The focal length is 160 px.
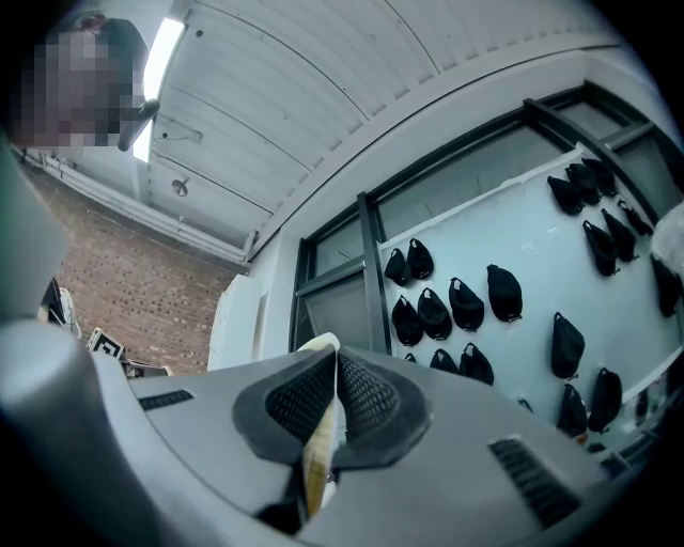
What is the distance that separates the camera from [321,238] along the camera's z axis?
1.939 m

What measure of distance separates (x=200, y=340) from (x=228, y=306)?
3.481 ft

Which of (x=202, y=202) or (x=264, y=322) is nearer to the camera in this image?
(x=264, y=322)

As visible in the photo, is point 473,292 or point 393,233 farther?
point 393,233

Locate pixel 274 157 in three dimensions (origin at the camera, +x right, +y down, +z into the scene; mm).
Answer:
(-643, -1090, 1358)

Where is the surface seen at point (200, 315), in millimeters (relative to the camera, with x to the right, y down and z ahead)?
(-1846, 634, 1724)

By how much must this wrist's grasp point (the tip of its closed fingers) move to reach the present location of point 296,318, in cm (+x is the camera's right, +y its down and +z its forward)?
(-40.5, 43.6, 138.7)

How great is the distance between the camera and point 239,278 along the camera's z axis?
129.8cm

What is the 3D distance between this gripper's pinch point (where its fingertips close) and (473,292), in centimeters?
86.2

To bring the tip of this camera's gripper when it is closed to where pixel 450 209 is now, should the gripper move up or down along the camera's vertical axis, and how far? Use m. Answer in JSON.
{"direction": "up", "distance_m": 0.419}

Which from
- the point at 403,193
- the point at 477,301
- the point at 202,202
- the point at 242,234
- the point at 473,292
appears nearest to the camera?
the point at 477,301

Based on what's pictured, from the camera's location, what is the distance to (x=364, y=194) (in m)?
1.406

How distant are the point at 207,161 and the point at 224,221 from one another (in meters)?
0.944

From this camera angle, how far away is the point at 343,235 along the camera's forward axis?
171.7 cm

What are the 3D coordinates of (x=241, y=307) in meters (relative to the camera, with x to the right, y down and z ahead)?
(-0.823, 0.328, 1.220)

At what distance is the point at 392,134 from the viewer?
0.977m

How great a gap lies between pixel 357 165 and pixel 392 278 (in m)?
0.948

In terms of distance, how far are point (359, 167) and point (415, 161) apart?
0.468 metres

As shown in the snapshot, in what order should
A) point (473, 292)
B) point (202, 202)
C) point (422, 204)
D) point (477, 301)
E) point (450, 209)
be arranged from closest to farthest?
1. point (477, 301)
2. point (473, 292)
3. point (450, 209)
4. point (422, 204)
5. point (202, 202)

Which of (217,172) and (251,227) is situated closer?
(217,172)

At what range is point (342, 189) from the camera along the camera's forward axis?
1.403 m

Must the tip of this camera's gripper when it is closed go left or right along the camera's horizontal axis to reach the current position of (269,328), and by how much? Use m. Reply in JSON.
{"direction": "left", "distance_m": 0.607}

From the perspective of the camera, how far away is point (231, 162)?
1.333 metres

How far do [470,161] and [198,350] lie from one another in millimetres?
3423

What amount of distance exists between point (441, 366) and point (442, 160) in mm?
1430

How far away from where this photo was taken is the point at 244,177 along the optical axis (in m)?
1.511

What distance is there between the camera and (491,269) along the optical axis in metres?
0.577
